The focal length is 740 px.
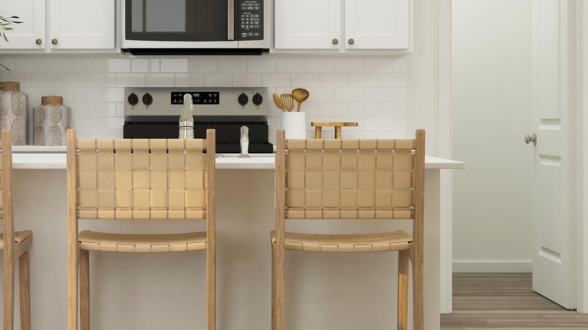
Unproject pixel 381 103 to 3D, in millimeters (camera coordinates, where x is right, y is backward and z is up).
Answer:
(503, -4431, 368)

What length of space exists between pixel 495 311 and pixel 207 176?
9.12ft

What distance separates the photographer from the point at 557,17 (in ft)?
15.4

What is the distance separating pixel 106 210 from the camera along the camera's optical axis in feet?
7.33

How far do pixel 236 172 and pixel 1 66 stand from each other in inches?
87.5

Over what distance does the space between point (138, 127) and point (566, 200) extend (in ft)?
8.43

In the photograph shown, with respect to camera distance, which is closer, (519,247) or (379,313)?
(379,313)

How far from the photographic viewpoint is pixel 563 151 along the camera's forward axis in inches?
182

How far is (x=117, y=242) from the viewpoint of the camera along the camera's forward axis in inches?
89.7

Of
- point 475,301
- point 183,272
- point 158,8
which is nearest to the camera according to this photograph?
point 183,272

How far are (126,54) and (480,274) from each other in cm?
304

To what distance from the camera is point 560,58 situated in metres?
4.66

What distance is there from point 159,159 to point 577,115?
3.08 meters

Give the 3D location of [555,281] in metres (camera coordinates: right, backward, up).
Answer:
(1.57, -4.76, -0.70)

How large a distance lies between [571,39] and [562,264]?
135 cm

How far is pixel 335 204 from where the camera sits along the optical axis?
2.32 meters

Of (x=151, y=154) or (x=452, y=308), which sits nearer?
(x=151, y=154)

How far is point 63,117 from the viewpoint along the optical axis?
13.7ft

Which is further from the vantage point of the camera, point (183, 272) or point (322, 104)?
point (322, 104)

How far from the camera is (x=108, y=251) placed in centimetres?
231

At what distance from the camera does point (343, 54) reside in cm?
430

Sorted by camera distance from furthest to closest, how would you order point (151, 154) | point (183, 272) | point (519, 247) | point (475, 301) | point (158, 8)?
point (519, 247) → point (475, 301) → point (158, 8) → point (183, 272) → point (151, 154)

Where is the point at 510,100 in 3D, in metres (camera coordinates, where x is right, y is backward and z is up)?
(1.57, -5.63, 0.48)
